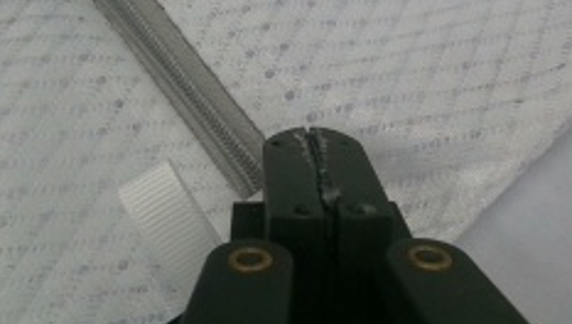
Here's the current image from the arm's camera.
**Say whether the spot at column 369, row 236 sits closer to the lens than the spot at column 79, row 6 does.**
Yes.

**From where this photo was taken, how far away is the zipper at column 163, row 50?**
Around 12.4 centimeters.

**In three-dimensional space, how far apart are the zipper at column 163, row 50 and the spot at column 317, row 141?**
Around 5.2 centimeters.

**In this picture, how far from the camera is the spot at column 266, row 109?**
Around 11.3 centimeters.

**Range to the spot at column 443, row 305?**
Around 6.1 centimeters.

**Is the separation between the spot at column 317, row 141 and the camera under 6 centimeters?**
No.

